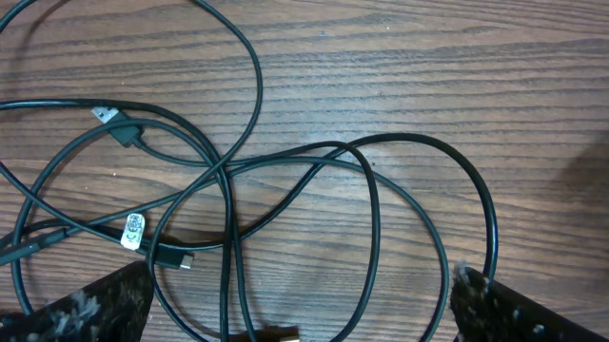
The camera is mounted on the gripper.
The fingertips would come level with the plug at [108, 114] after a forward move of 4.6 in.
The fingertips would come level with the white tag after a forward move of 3.2 in.
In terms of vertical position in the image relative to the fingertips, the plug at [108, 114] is further up.
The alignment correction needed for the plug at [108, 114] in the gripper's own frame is 4.8 in left and 0.8 in up.
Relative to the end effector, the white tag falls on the left.
